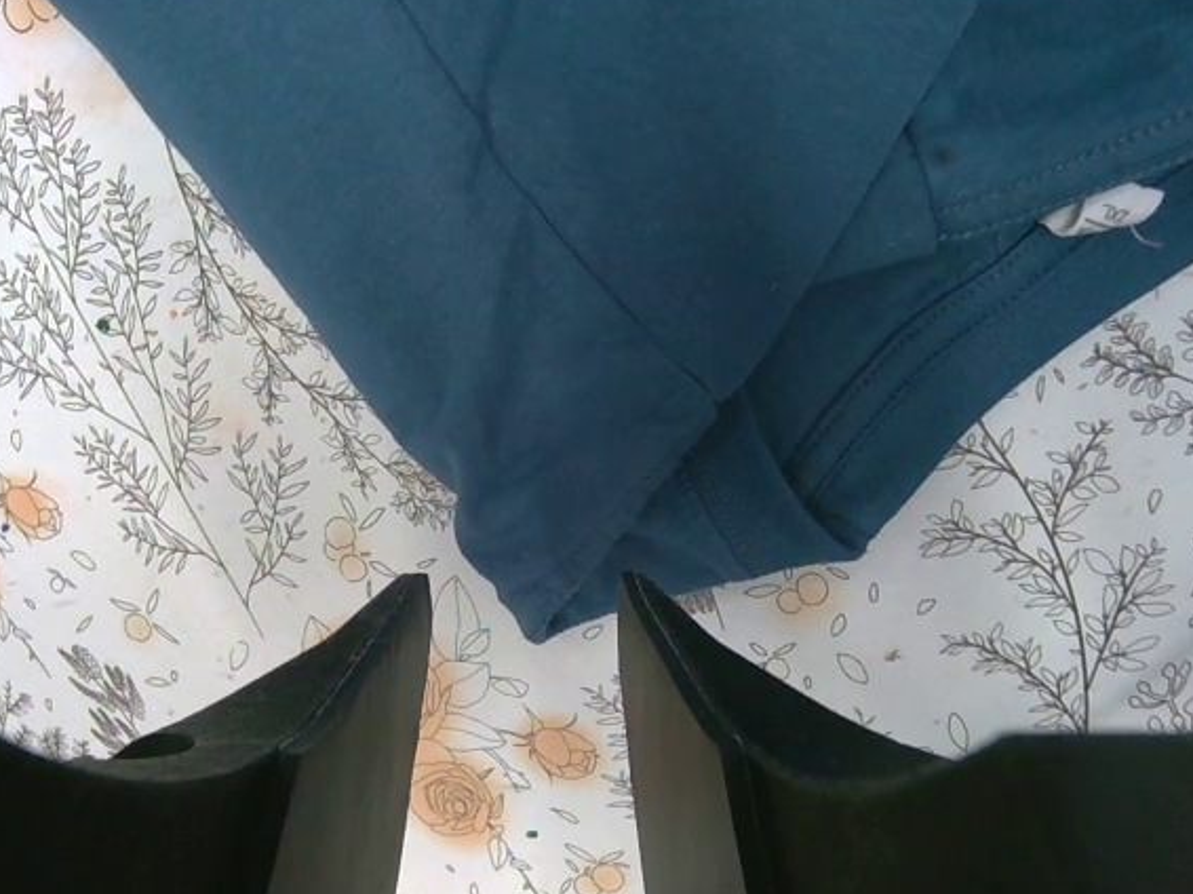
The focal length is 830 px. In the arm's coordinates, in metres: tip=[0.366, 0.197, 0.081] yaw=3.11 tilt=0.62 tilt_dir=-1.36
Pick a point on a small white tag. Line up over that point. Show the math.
Small white tag: pixel (1122, 207)
Going straight down, the gripper lands at: (559, 514)
Error right in the image ~ 0.109 m
Error up in the image ~ 0.068 m
Image right, in the arm's axes = (cos(yaw), sin(yaw)) = (cos(3.11), sin(3.11)) = (-1.000, 0.032)
Image up, in the arm's axes = (-sin(yaw), cos(yaw)) = (-0.032, -1.000)
Move = error right * image right + error up * image up = 0.109 * (-1.000, 0.032) + 0.068 * (-0.032, -1.000) = (-0.111, -0.065) m
New position = tip + move = (0.366, 0.197) + (-0.111, -0.065) = (0.255, 0.132) m
Distance to move = sqrt((-0.111)**2 + (-0.065)**2) = 0.129 m
Lined up already (within 0.02 m)? 0.129 >= 0.02, so no
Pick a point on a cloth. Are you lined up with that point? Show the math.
Cloth: pixel (119, 593)
Going straight down, the gripper lands at: (559, 514)
Error right in the image ~ -0.137 m
Error up in the image ~ -0.039 m
Image right, in the arm's axes = (cos(yaw), sin(yaw)) = (cos(3.11), sin(3.11)) = (-1.000, 0.032)
Image up, in the arm's axes = (-sin(yaw), cos(yaw)) = (-0.032, -1.000)
Move = error right * image right + error up * image up = -0.137 * (-1.000, 0.032) + (-0.039) * (-0.032, -1.000) = (0.138, 0.035) m
New position = tip + move = (0.366, 0.197) + (0.138, 0.035) = (0.504, 0.232) m
Distance to move = sqrt(0.138**2 + 0.035**2) = 0.142 m
Lined up (within 0.02 m)? 0.142 >= 0.02, so no
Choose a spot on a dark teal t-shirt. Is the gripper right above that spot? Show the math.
Dark teal t-shirt: pixel (677, 256)
Going straight down, the gripper lands at: (559, 514)
Error right in the image ~ 0.024 m
Error up in the image ~ 0.059 m
Image right, in the arm's axes = (cos(yaw), sin(yaw)) = (cos(3.11), sin(3.11)) = (-1.000, 0.032)
Image up, in the arm's axes = (-sin(yaw), cos(yaw)) = (-0.032, -1.000)
Move = error right * image right + error up * image up = 0.024 * (-1.000, 0.032) + 0.059 * (-0.032, -1.000) = (-0.026, -0.058) m
New position = tip + move = (0.366, 0.197) + (-0.026, -0.058) = (0.340, 0.139) m
Distance to move = sqrt((-0.026)**2 + (-0.058)**2) = 0.064 m
Lined up (within 0.02 m)? 0.064 >= 0.02, so no
